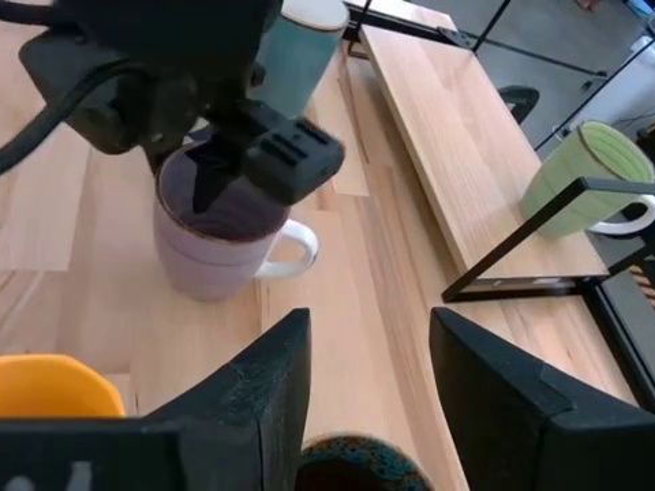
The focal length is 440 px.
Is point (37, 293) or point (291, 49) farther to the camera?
point (291, 49)

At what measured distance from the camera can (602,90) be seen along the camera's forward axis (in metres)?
2.51

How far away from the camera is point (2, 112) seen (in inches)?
14.90

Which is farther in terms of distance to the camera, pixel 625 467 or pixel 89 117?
pixel 89 117

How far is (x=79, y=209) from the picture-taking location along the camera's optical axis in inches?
13.92

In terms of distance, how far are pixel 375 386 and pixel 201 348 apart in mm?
141

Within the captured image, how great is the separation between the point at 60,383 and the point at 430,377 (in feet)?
0.92

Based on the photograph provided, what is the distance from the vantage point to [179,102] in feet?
0.68

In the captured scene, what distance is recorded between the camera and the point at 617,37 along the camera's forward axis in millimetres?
4076

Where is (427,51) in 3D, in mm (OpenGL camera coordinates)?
(144, 278, -629)

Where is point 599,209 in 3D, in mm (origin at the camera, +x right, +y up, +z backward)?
(258, 34, -411)

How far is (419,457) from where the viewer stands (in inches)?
13.20

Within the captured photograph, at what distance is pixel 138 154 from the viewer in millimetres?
403

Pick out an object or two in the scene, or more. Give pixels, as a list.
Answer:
- white handle (298, 253)

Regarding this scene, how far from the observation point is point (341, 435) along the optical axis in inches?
8.20

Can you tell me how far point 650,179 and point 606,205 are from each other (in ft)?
0.19

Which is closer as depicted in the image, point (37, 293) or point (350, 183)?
point (37, 293)

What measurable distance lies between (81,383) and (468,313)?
34.5cm
